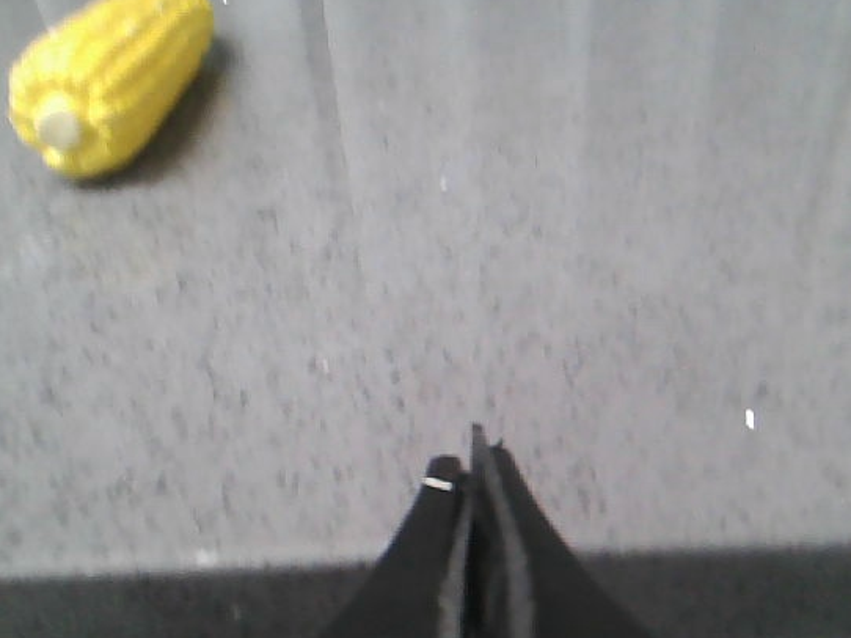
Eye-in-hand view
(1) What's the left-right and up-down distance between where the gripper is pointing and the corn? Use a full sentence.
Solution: The end effector points straight at the corn after shifting 13.6 cm to the left and 4.5 cm up.
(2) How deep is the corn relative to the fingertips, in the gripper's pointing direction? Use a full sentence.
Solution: Projected onto the approach axis, the distance from the fingertips to the corn comes to 19.2 cm.
